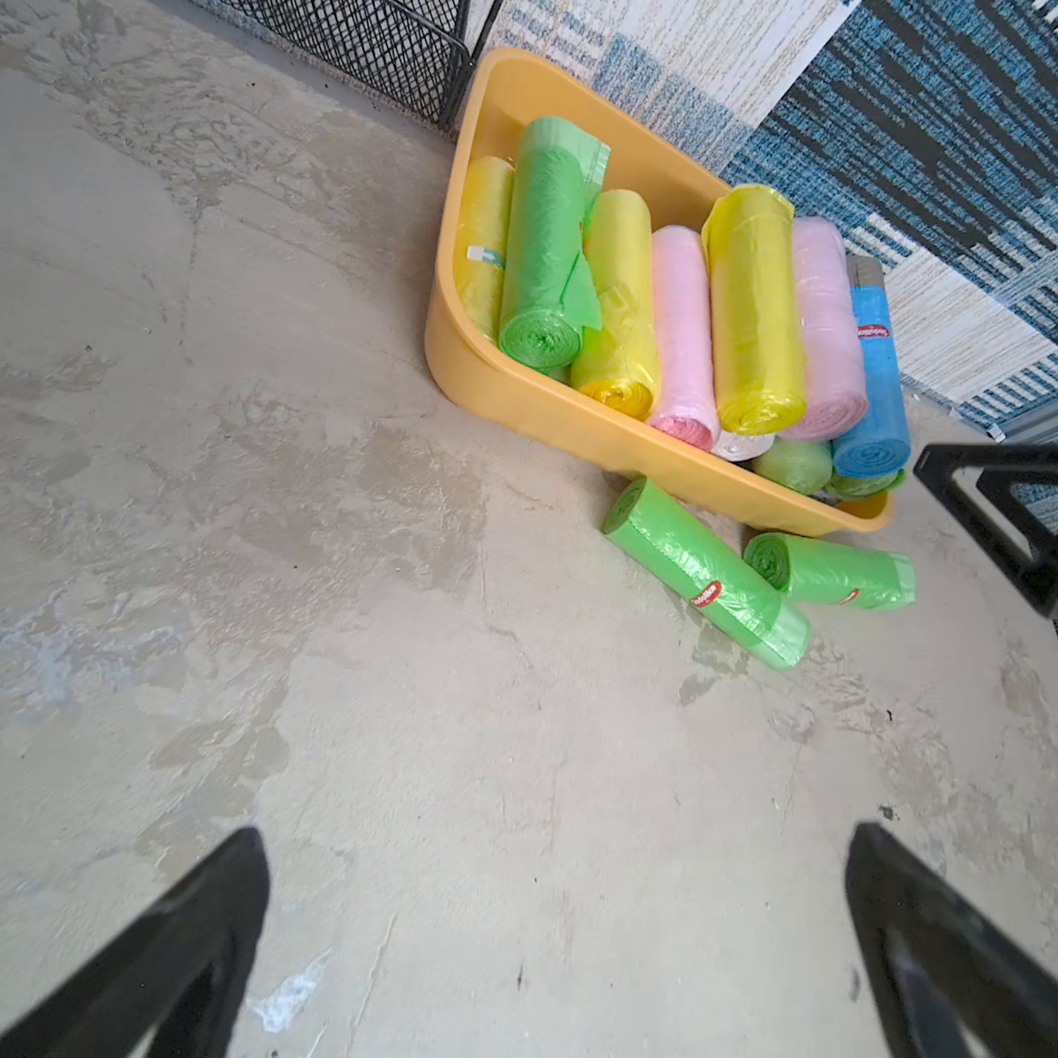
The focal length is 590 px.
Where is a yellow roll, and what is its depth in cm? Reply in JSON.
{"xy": [750, 222], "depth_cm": 34.3}
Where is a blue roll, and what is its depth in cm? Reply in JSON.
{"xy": [874, 450], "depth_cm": 36.4}
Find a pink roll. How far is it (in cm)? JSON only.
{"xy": [686, 413], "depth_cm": 31.1}
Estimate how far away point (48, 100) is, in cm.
28.4
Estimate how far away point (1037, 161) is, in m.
0.46
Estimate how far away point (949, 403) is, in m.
0.71
